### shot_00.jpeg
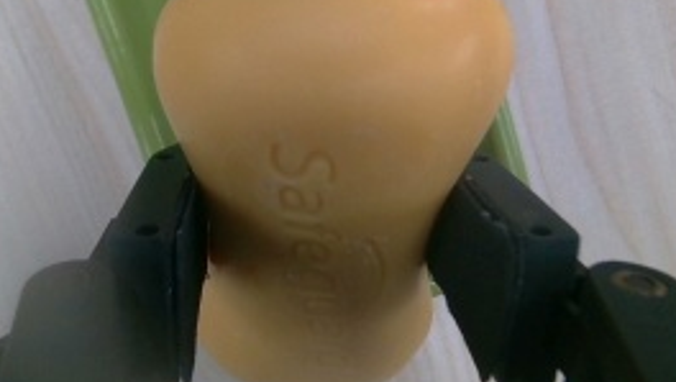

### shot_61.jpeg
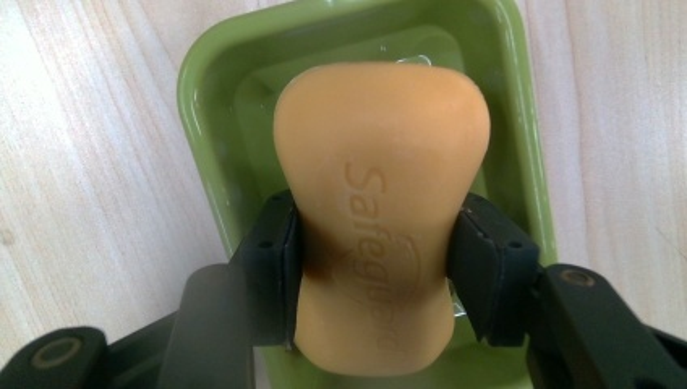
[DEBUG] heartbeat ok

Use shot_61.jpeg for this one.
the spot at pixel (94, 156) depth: 12.9 centimeters.
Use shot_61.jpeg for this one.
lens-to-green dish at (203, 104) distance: 9.3 centimeters.
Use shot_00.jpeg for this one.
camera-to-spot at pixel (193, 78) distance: 7.0 centimeters.
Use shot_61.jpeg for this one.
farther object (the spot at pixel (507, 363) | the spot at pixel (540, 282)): The spot at pixel (507, 363).
